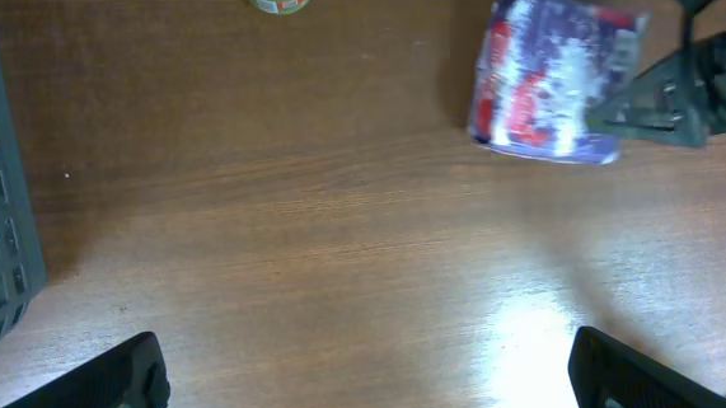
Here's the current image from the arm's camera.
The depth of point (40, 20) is 33.8 cm.
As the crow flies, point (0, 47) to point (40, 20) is 3.8 cm.
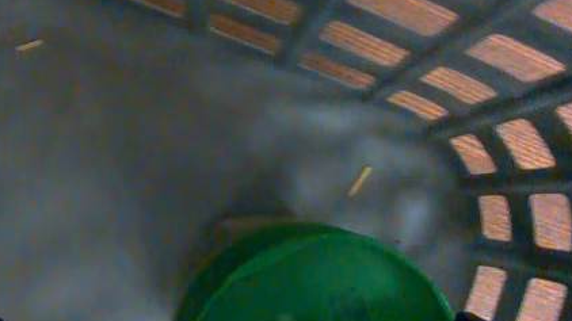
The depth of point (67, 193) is 16.2 cm.
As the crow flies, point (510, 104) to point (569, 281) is 5.6 cm.
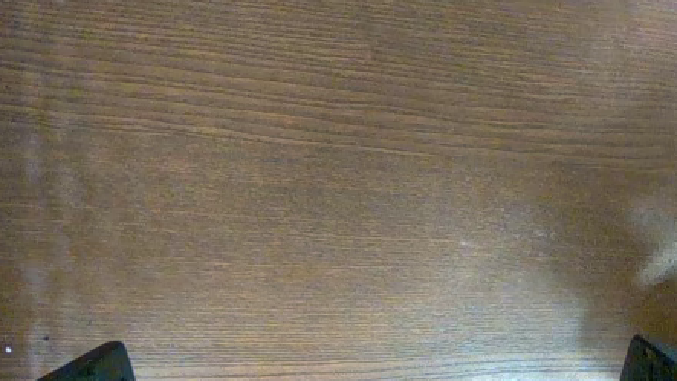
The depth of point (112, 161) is 29.2 cm.
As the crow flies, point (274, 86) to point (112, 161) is 10.1 cm.
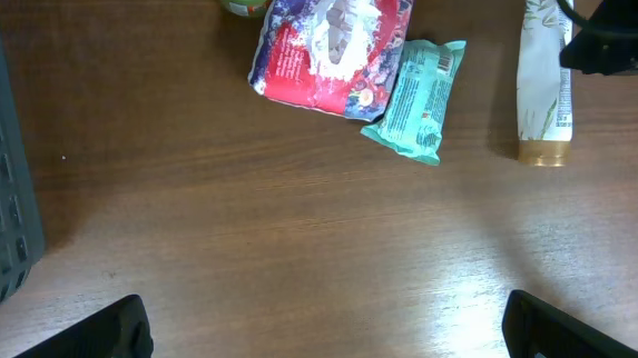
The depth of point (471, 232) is 42.0 cm.
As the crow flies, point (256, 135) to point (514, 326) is 32.3 cm.
